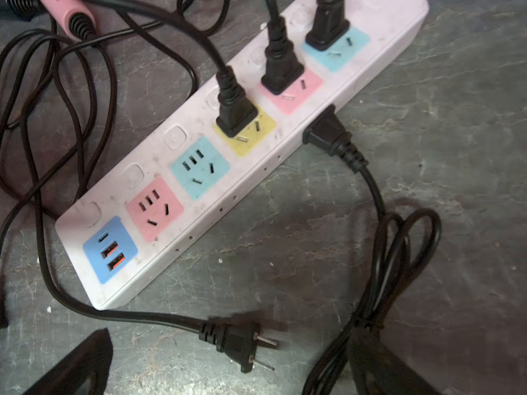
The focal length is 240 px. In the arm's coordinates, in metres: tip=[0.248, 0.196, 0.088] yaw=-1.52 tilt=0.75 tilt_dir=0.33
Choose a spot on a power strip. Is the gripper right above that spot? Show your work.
Power strip: pixel (182, 178)
Spot straight below the gripper: (257, 315)
Error right in the picture ≈ -0.047 m
Error up in the picture ≈ 0.086 m
Picture right, in the arm's axes = (cos(yaw), sin(yaw)) = (cos(-1.52), sin(-1.52)) = (0.051, -0.999)
Picture up, in the arm's axes = (-sin(yaw), cos(yaw)) = (0.999, 0.051)
Move = error right · picture right + error up · picture up = -0.047 · (0.051, -0.999) + 0.086 · (0.999, 0.051) = (0.084, 0.051) m
Target = tip + move = (0.248, 0.196) + (0.084, 0.051) = (0.332, 0.247) m
Length of the move = √(0.084² + 0.051²) = 0.098 m
Lined up (within 0.02 m)? 0.098 ≥ 0.02, so no
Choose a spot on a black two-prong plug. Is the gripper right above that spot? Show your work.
Black two-prong plug: pixel (284, 68)
Spot straight below the gripper: (257, 315)
Error right in the picture ≈ 0.028 m
Error up in the picture ≈ 0.148 m
Picture right, in the arm's axes = (cos(yaw), sin(yaw)) = (cos(-1.52), sin(-1.52)) = (0.051, -0.999)
Picture up, in the arm's axes = (-sin(yaw), cos(yaw)) = (0.999, 0.051)
Move = error right · picture right + error up · picture up = 0.028 · (0.051, -0.999) + 0.148 · (0.999, 0.051) = (0.149, -0.020) m
Target = tip + move = (0.248, 0.196) + (0.149, -0.020) = (0.397, 0.176) m
Length of the move = √(0.149² + (-0.020)²) = 0.150 m
Lined up (within 0.02 m)? 0.150 ≥ 0.02, so no
